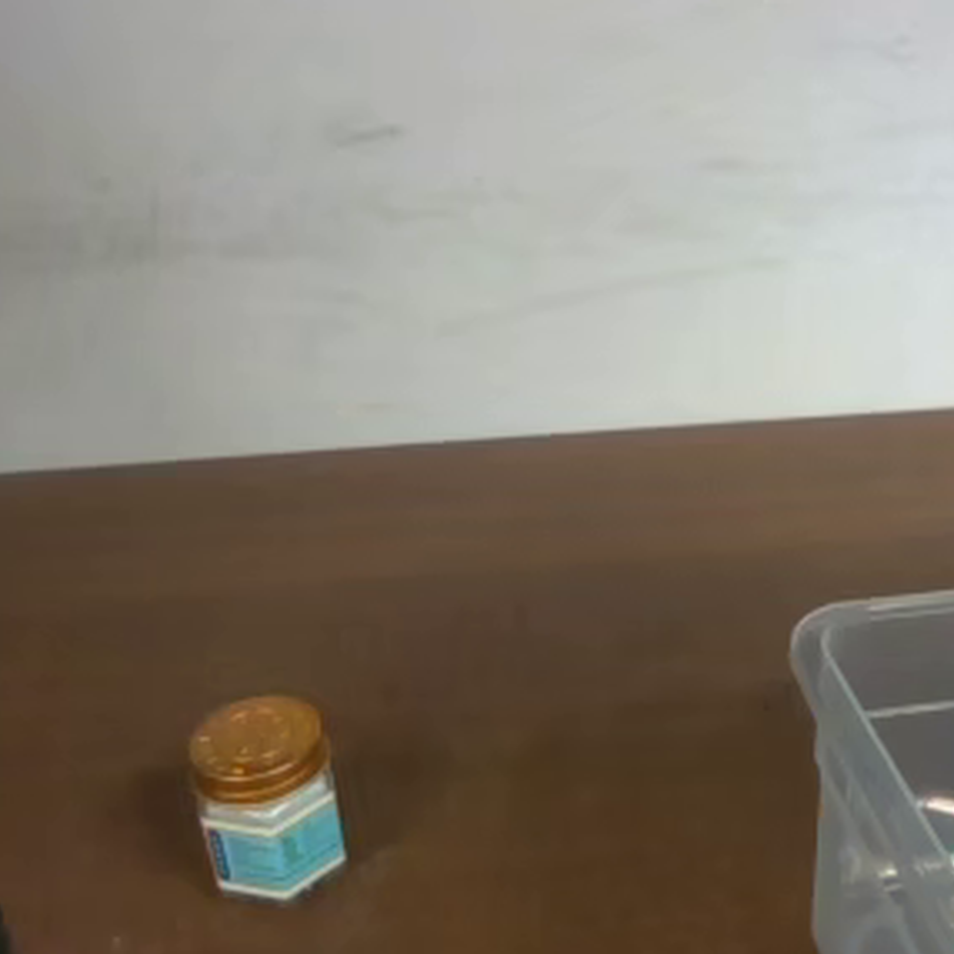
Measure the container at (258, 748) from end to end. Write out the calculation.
True span ≈ 5.9 cm
Edge pixels: (250, 702), (281, 900)
Span in the image = sqrt((281 - 250)^2 + (900 - 702)^2) = 200 px
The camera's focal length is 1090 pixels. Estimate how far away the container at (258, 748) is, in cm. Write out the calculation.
Depth = focal length * true span / span in the image = 1090 * 5.9 / 200 = 32.2 cm
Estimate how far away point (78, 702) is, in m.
0.417
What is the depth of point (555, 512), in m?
0.543
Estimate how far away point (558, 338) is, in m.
0.605
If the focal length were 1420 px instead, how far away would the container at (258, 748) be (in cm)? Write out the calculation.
Depth = focal length * true span / span in the image = 1420 * 5.9 / 200 = 41.9 cm
